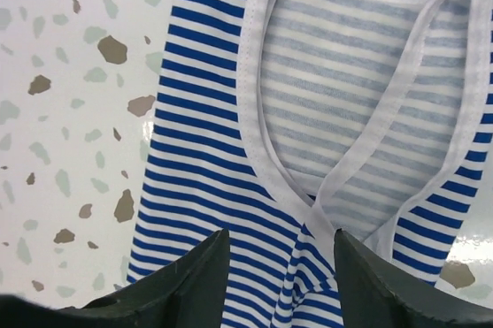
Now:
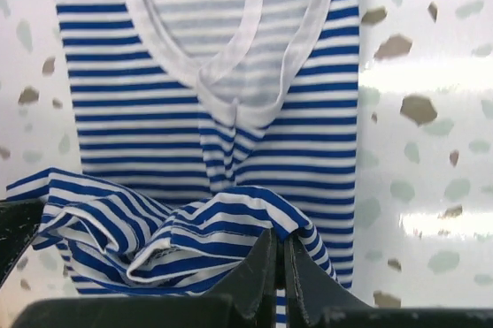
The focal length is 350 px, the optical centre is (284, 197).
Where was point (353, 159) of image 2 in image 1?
hidden
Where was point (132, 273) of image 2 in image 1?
out of view
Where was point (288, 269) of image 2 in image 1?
on the gripper
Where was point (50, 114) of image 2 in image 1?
[85, 254]
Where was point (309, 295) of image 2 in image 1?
on the gripper
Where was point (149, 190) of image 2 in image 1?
out of view
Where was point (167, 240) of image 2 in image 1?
out of view
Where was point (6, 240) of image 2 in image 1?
moved
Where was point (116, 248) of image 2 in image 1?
out of view
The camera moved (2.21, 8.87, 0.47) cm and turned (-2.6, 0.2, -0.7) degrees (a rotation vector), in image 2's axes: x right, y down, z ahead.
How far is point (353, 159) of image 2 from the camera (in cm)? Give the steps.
In image 1: hidden, so can't triangulate
Estimated depth ≈ 21.0 cm
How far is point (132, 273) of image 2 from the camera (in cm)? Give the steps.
In image 1: out of view, so can't triangulate
Estimated depth ≈ 17.0 cm
